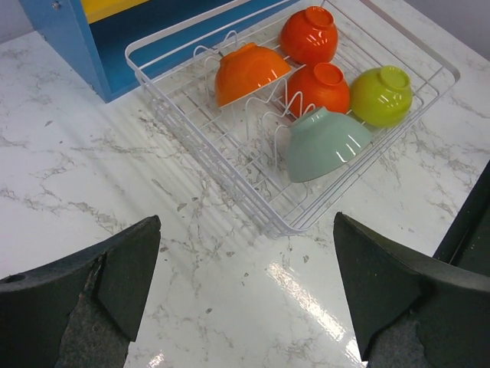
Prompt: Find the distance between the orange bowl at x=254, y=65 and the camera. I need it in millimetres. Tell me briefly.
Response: From the viewpoint of this photo, the orange bowl at x=254, y=65 is 393 millimetres away.

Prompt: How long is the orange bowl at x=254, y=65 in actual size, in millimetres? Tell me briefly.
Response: The true length of the orange bowl at x=254, y=65, not its pixel size, is 96 millimetres.

